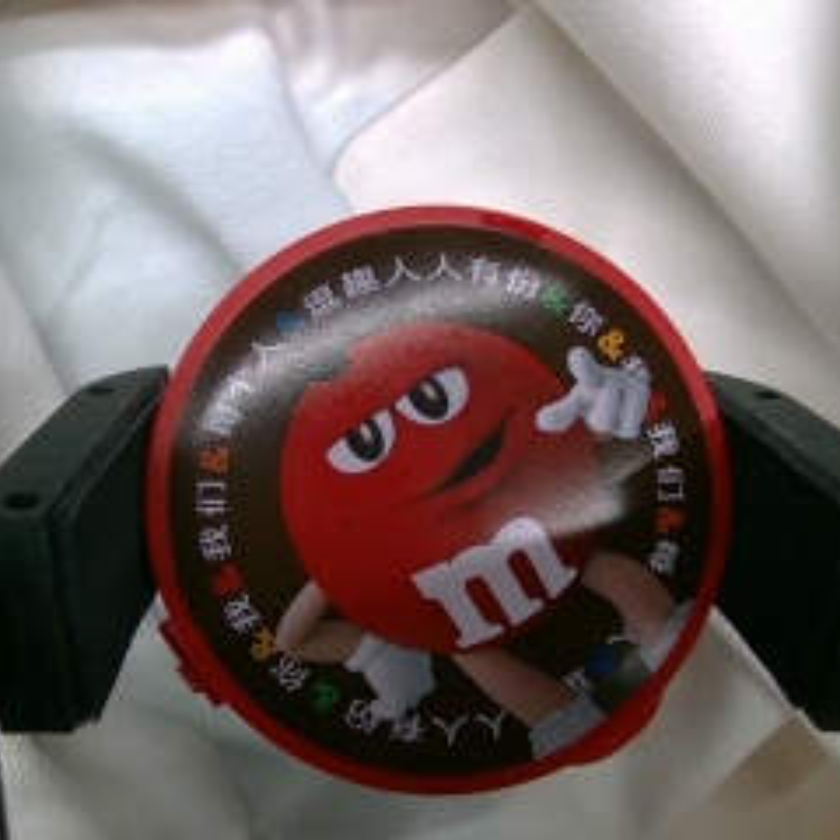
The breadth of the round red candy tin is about 5.6 centimetres.
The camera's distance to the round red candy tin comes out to 7.1 centimetres.
